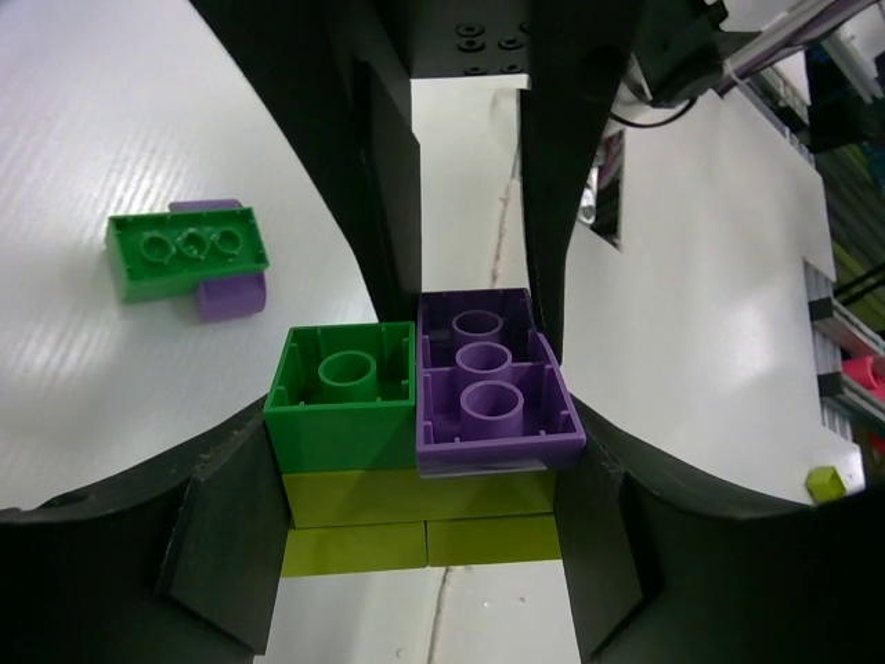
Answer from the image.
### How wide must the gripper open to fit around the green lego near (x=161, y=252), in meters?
0.037

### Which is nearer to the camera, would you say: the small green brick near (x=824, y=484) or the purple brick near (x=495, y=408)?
purple brick

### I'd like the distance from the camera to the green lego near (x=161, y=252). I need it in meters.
0.243

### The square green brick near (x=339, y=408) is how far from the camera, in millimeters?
115

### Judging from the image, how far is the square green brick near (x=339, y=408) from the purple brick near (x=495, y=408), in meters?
0.034

